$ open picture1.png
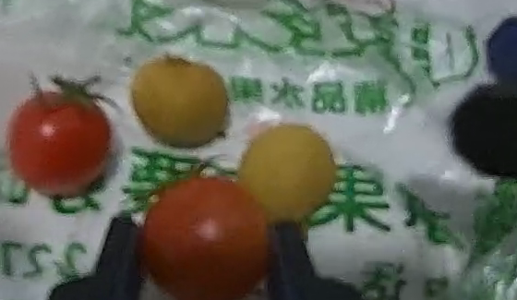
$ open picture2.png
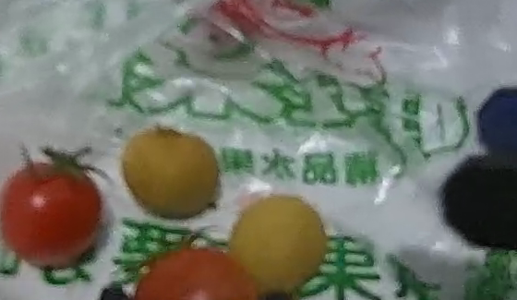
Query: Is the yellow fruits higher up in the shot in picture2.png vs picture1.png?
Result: no
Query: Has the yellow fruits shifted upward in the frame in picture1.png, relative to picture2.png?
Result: yes
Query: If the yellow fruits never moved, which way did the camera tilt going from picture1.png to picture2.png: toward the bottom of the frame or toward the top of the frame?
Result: toward the top of the frame
